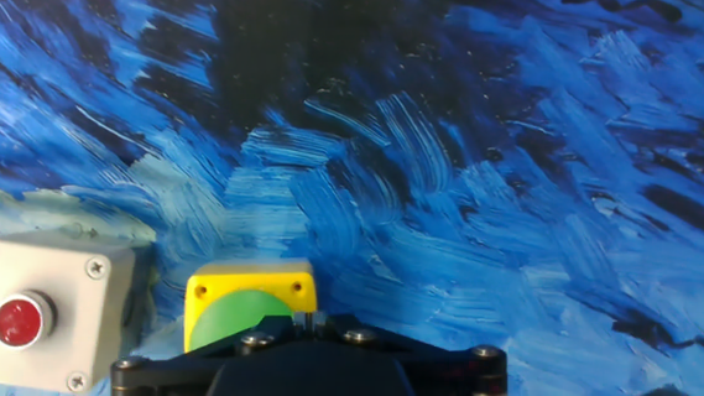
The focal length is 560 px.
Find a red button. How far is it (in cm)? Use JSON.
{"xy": [16, 319], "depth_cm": 27.9}
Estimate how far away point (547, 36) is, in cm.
38.3
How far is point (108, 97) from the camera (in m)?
0.376
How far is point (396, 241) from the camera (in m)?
0.375
